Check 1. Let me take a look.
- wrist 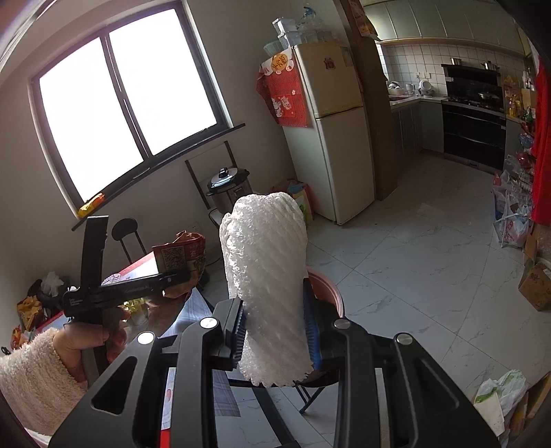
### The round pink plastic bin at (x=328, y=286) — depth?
Somewhere near 0.43 metres.

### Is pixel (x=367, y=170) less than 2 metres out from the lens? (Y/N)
Y

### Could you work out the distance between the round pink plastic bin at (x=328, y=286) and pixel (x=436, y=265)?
Somewhere around 1.10 metres.

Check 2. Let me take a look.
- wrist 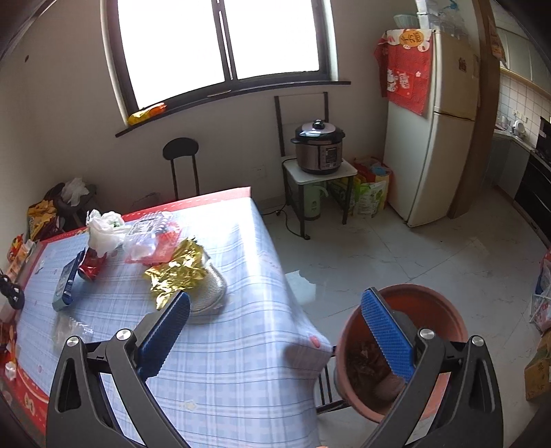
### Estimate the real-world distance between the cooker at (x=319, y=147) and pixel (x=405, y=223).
Looks like 0.92 metres.

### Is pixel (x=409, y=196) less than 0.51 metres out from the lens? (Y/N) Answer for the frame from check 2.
N

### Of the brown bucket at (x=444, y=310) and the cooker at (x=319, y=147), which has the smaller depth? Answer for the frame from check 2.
That's the brown bucket.

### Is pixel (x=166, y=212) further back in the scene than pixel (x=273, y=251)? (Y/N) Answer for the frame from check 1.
Y

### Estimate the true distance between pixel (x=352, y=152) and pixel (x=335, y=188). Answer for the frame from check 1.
About 0.31 metres.

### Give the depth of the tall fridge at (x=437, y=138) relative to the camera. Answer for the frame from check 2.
Its depth is about 0.84 metres.

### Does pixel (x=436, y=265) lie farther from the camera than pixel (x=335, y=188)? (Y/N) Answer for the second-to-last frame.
N

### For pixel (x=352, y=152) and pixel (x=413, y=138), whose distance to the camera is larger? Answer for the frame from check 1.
The farther one is pixel (x=413, y=138).

